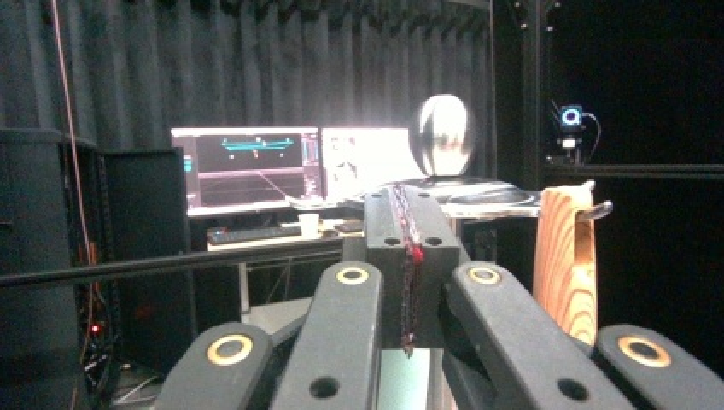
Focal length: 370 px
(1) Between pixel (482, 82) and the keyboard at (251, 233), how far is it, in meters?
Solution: 1.842 m
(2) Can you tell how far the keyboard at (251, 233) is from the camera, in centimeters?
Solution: 142.0 cm
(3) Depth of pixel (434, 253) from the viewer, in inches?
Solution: 3.2 in
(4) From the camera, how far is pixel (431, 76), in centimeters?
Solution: 229.8 cm
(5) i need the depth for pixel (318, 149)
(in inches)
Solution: 63.8 in
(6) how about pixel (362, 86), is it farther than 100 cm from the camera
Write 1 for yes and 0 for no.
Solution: 1
